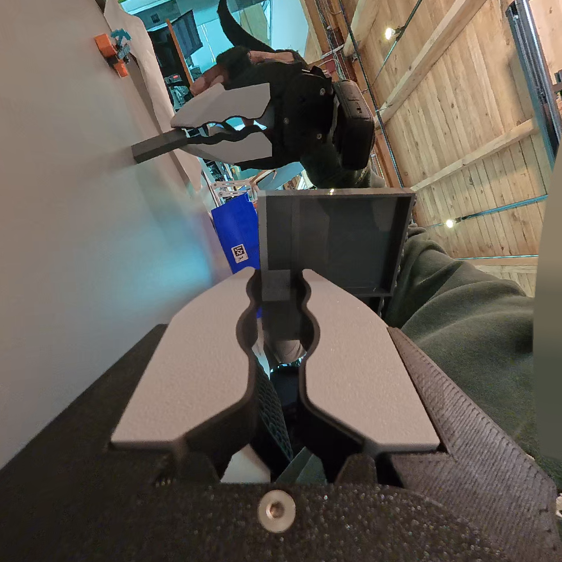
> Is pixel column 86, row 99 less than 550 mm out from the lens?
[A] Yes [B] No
A
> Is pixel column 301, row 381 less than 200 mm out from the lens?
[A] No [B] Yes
B
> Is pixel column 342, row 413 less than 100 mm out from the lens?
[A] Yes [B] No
A
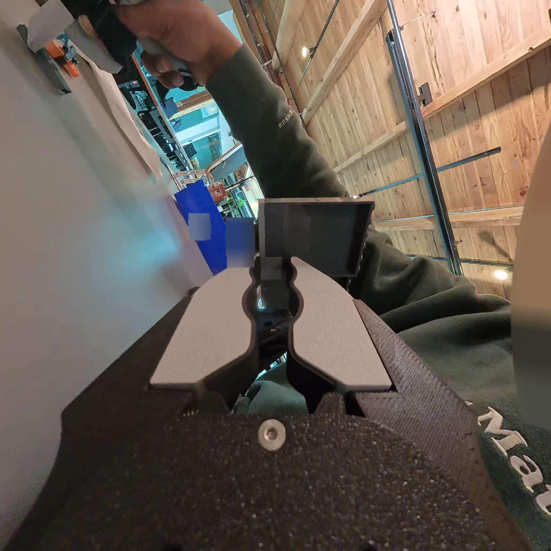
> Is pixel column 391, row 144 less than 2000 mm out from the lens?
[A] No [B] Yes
A
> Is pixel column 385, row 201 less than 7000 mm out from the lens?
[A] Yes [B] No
A
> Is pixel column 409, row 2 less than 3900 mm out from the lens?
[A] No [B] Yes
B
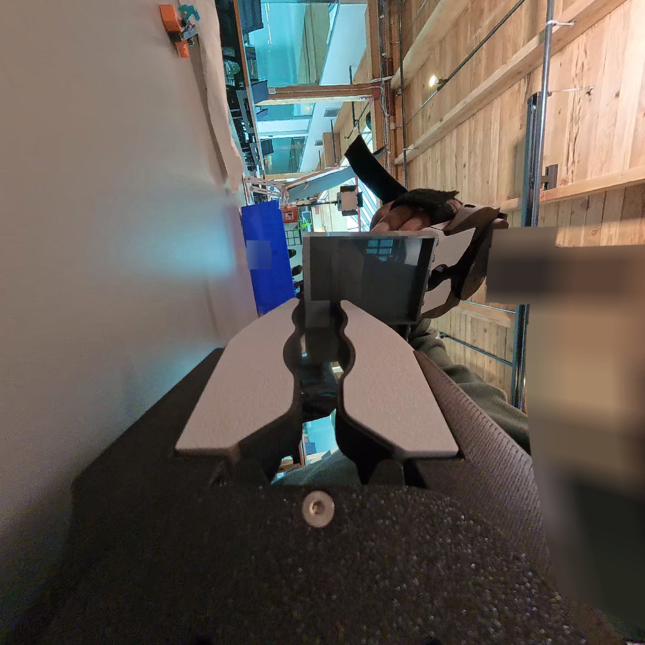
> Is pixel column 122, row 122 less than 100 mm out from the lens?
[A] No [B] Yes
A
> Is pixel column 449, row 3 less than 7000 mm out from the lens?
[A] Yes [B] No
A
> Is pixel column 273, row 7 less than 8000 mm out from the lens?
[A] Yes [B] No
A
